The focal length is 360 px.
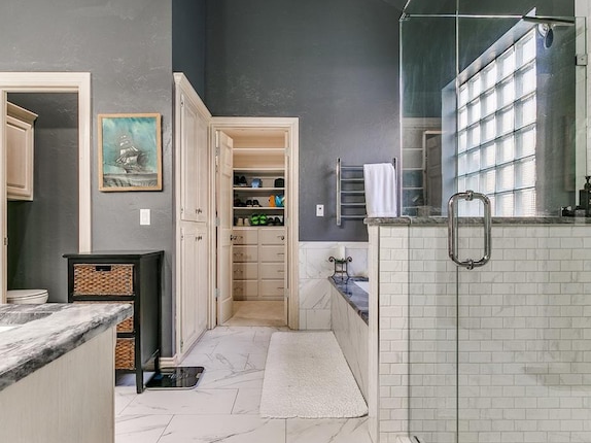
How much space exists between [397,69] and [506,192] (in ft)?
8.01

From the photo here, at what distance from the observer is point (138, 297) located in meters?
2.17

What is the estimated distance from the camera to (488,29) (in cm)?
174

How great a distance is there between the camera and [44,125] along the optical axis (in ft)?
10.3

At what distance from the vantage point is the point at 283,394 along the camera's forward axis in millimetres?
2100

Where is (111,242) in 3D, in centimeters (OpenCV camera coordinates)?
(-129, 15, 255)

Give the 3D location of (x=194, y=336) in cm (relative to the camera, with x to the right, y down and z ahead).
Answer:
(-83, 94, 297)

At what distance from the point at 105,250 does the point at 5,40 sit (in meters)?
1.65

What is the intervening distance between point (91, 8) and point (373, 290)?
107 inches

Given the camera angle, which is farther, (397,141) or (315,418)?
(397,141)

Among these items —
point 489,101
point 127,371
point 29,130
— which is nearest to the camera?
point 489,101

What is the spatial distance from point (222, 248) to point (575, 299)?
290cm

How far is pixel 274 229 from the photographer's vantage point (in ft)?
15.8

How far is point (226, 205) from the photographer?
3.86m

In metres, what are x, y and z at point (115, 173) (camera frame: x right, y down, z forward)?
(-1.26, -0.33, 2.55)

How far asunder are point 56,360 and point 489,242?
1.50 m

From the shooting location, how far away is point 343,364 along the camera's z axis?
2.54 metres

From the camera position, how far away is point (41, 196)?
120 inches

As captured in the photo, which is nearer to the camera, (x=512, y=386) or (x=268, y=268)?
(x=512, y=386)

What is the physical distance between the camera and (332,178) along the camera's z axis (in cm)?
358

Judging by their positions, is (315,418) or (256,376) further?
(256,376)

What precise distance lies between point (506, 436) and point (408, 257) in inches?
32.3

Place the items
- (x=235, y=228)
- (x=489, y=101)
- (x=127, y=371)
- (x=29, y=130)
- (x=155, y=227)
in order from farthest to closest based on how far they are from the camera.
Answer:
1. (x=235, y=228)
2. (x=29, y=130)
3. (x=155, y=227)
4. (x=127, y=371)
5. (x=489, y=101)
